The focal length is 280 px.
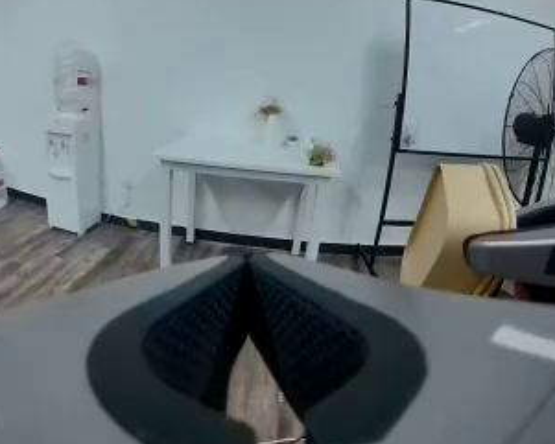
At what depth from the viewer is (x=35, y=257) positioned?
1.48 metres

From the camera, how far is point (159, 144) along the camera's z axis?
1799mm

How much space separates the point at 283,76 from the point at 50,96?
185.5 centimetres

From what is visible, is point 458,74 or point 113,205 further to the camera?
point 113,205

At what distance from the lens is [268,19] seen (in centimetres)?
145.4

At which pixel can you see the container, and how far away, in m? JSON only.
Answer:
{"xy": [456, 229], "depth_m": 0.190}

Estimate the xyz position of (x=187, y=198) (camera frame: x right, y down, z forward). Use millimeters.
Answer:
(-644, -151, 1954)

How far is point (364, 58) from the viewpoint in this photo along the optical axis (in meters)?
1.59

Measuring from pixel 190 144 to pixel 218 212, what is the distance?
2.027 feet

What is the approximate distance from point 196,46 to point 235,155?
86.9 centimetres

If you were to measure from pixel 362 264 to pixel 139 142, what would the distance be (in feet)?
5.95

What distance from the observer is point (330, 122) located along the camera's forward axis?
1.76 m

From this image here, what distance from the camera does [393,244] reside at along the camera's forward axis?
2.18 m

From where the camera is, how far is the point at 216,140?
1.72m

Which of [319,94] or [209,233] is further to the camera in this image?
[209,233]

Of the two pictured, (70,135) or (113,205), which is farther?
(113,205)

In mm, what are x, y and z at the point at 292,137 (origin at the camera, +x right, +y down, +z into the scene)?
(101, -535, 1733)

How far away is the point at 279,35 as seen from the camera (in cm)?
150.4
